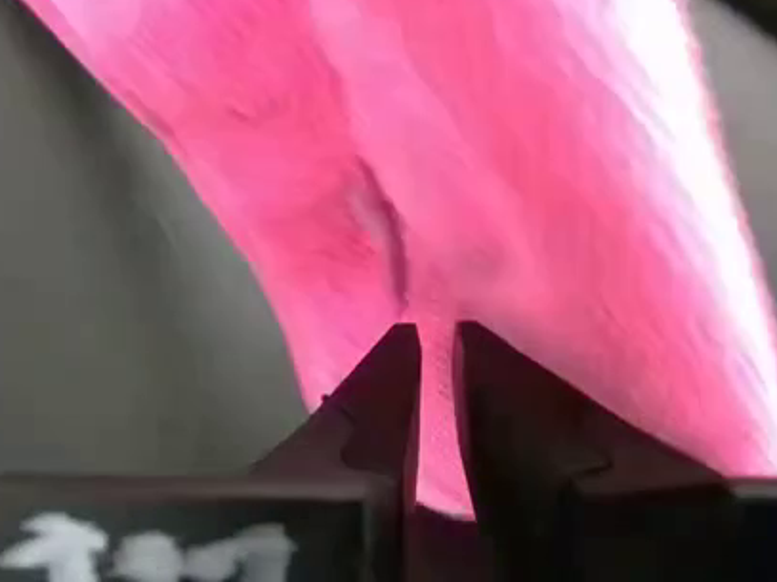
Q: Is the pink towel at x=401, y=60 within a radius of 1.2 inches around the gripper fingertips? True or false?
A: False
